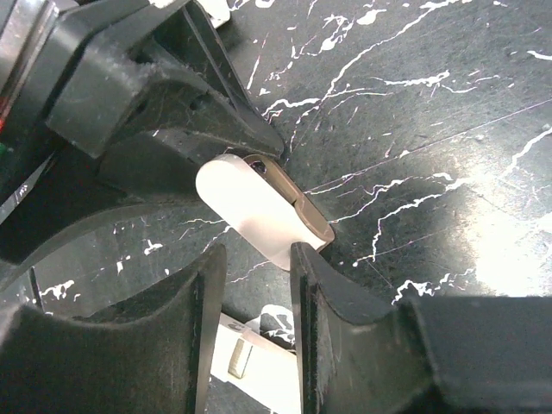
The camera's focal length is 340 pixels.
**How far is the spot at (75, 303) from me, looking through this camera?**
That's 259 mm.

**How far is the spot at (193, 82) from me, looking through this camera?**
That's 96 mm.

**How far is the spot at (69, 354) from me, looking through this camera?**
That's 41 mm.

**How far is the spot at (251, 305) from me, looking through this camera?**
That's 197 mm.

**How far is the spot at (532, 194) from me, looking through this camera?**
That's 141 mm.

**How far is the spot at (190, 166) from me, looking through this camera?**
That's 178 mm.

